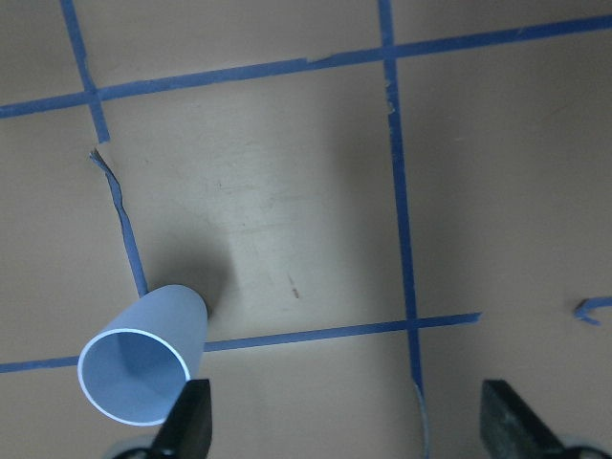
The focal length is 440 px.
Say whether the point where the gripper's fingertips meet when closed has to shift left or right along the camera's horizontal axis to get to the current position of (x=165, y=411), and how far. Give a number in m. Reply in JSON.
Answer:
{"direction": "left", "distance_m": 0.121}

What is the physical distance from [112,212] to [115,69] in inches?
4.69

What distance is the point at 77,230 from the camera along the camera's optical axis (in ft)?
1.279

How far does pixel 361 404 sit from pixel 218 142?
287 mm

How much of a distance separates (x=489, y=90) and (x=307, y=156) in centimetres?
15.4

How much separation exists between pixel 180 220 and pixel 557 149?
1.060ft

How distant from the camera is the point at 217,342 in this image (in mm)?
422

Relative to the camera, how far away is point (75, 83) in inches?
13.89

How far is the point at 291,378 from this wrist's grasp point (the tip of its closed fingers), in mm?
288

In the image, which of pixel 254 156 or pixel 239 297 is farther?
pixel 239 297

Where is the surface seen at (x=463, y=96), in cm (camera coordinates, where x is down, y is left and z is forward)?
(-10.6, -12.2, 35.3)

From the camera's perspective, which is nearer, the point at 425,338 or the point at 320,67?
the point at 320,67

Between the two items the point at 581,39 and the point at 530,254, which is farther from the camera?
the point at 530,254

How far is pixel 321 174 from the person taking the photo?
1.223 feet

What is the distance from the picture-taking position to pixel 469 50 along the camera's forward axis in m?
0.342

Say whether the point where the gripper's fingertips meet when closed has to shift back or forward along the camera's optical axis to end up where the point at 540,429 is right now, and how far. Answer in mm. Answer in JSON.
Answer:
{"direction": "back", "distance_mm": 47}

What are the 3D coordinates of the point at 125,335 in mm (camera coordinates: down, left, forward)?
(88, 153, 366)

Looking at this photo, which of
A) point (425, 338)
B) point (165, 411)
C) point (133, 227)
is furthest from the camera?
point (425, 338)

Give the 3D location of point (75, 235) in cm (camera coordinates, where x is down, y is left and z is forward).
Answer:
(0.6, 20.8, 39.1)

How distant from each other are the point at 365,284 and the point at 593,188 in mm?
209

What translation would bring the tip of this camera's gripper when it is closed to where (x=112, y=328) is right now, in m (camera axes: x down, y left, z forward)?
(0.013, 0.153, 0.154)

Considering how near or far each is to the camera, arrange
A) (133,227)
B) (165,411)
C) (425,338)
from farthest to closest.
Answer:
(425,338), (133,227), (165,411)

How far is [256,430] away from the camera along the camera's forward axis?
0.452 meters

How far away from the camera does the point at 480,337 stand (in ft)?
1.368

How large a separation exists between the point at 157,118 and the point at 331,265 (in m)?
0.193

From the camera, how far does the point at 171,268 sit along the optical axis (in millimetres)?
400

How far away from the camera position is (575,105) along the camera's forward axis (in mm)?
354
